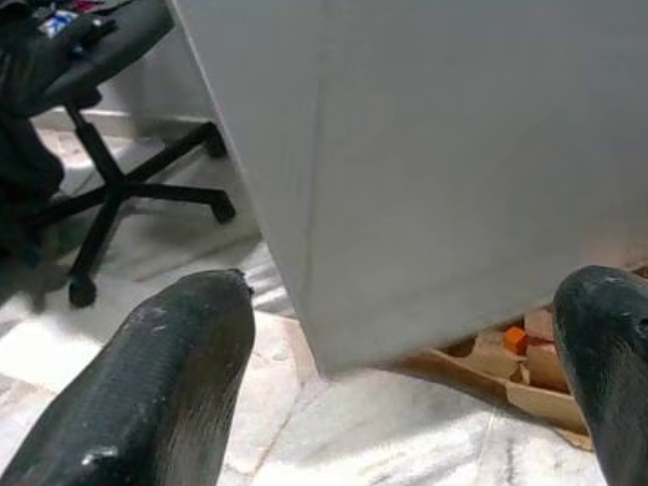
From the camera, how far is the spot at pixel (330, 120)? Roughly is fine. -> 52 centimeters, roughly.
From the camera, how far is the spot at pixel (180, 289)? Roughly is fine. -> 9 centimeters, roughly.
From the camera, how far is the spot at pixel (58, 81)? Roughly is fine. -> 106 centimeters, roughly.
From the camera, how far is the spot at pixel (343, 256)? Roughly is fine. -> 64 centimeters, roughly.
